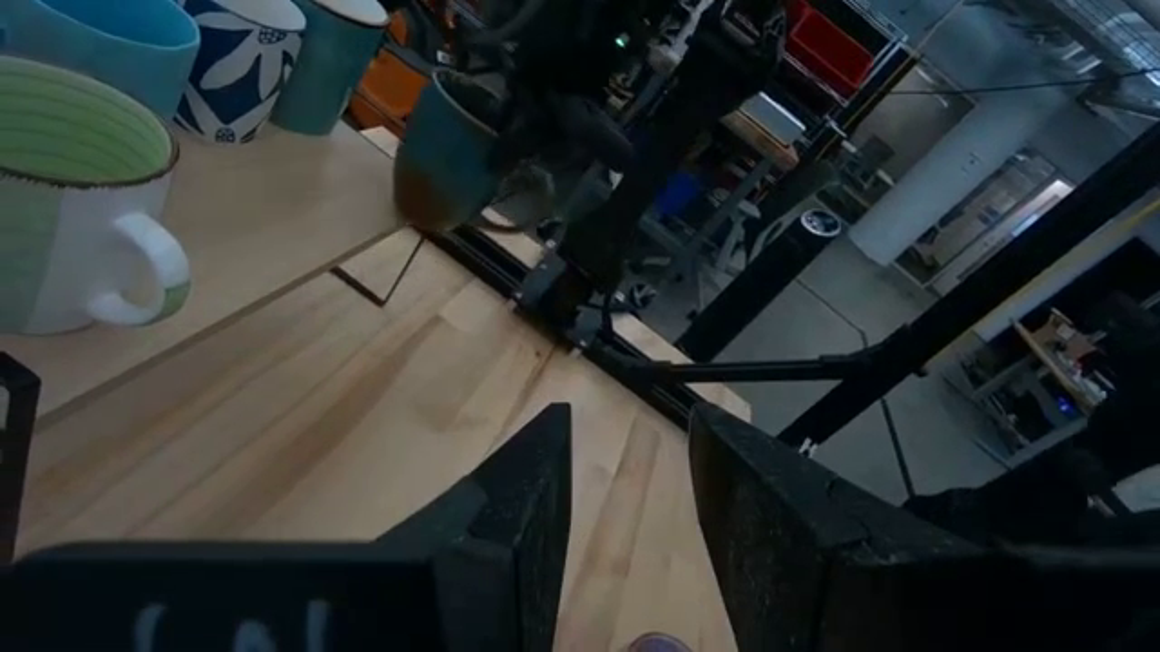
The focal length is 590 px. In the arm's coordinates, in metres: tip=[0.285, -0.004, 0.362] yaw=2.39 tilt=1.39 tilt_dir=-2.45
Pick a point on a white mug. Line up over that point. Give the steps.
White mug: pixel (86, 143)
Where the gripper would land: below the picture
Gap right in the picture: about -0.199 m
Gap up in the picture: about 0.190 m
Picture right, in the arm's axes = (cos(yaw), sin(yaw)) = (cos(2.39), sin(2.39)) = (-0.731, 0.683)
Picture up, in the arm's axes = (-sin(yaw), cos(yaw)) = (-0.683, -0.731)
Move = gap right * picture right + gap up * picture up = -0.199 * (-0.731, 0.683) + 0.190 * (-0.683, -0.731) = (0.016, -0.275) m
Target = tip + move = (0.285, -0.004) + (0.016, -0.275) = (0.301, -0.279) m
Distance to move = sqrt(0.016^2 + (-0.275)^2) = 0.275 m
Lined up before moving (within 0.02 m)? 0.275 >= 0.02, so no
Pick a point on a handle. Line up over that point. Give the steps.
Handle: pixel (111, 308)
Where the gripper would land: below the picture
Gap right in the picture: about -0.153 m
Gap up in the picture: about 0.150 m
Picture right, in the arm's axes = (cos(yaw), sin(yaw)) = (cos(2.39), sin(2.39)) = (-0.731, 0.683)
Picture up, in the arm's axes = (-sin(yaw), cos(yaw)) = (-0.683, -0.731)
Move = gap right * picture right + gap up * picture up = -0.153 * (-0.731, 0.683) + 0.150 * (-0.683, -0.731) = (0.009, -0.214) m
Target = tip + move = (0.285, -0.004) + (0.009, -0.214) = (0.294, -0.218) m
Distance to move = sqrt(0.009^2 + (-0.214)^2) = 0.214 m
Lined up before moving (within 0.02 m)? 0.214 >= 0.02, so no
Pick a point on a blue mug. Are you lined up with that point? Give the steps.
Blue mug: pixel (251, 29)
Where the gripper would land: below the picture
Gap right in the picture: about -0.212 m
Gap up in the picture: about 0.354 m
Picture right, in the arm's axes = (cos(yaw), sin(yaw)) = (cos(2.39), sin(2.39)) = (-0.731, 0.683)
Picture up, in the arm's axes = (-sin(yaw), cos(yaw)) = (-0.683, -0.731)
Move = gap right * picture right + gap up * picture up = -0.212 * (-0.731, 0.683) + 0.354 * (-0.683, -0.731) = (-0.087, -0.404) m
Target = tip + move = (0.285, -0.004) + (-0.087, -0.404) = (0.198, -0.408) m
Distance to move = sqrt((-0.087)^2 + (-0.404)^2) = 0.413 m
Lined up (within 0.02 m)? 0.413 >= 0.02, so no
